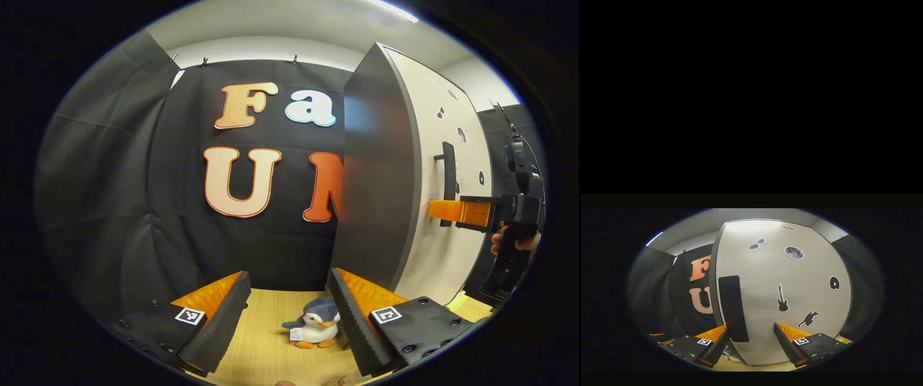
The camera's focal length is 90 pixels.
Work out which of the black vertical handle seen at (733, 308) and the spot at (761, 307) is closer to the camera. Looks like the black vertical handle seen at (733, 308).
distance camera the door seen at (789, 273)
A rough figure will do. 0.15 m or so.
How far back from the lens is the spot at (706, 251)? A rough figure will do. It's about 0.68 m away.
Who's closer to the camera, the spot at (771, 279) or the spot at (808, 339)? Going with the spot at (808, 339).
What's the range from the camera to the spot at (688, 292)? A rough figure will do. Maybe 0.67 m.
